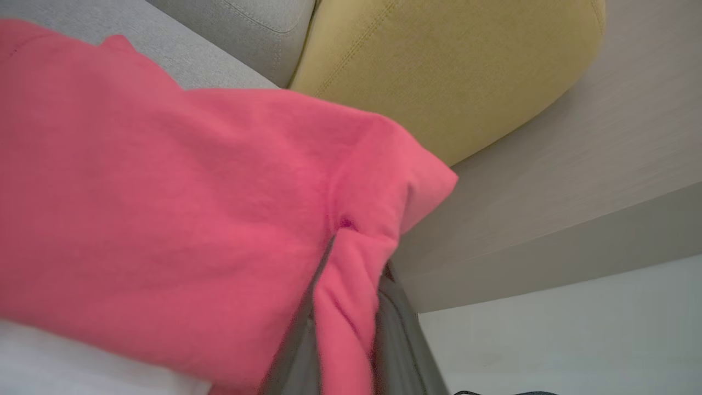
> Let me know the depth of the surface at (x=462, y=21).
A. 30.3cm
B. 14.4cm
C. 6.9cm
A
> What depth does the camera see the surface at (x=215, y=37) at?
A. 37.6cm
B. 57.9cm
A
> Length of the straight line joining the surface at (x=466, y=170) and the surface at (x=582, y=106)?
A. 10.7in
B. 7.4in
B
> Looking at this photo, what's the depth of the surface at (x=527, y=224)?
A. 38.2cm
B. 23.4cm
A
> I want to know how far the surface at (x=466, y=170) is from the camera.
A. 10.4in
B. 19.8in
B
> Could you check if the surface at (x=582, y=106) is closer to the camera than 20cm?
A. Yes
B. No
B
